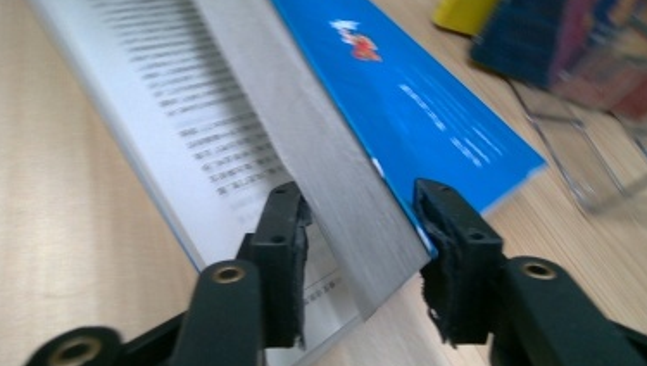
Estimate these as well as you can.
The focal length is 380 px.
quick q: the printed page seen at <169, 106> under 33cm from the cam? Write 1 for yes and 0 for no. 1
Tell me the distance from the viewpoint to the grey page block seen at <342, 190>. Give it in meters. 0.102m, roughly.
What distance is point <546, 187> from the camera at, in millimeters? Its depth is about 226mm.
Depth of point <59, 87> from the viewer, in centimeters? Estimated at 17.4cm.
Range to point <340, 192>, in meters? Maybe 0.102m.
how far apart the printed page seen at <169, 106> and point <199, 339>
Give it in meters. I get 0.145m.
